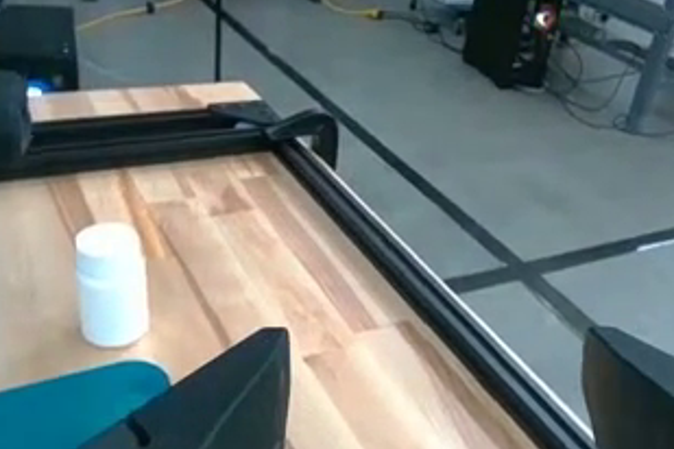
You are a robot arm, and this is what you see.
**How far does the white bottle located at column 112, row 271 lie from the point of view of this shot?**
roughly 41.4cm

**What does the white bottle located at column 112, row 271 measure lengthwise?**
roughly 7.8cm

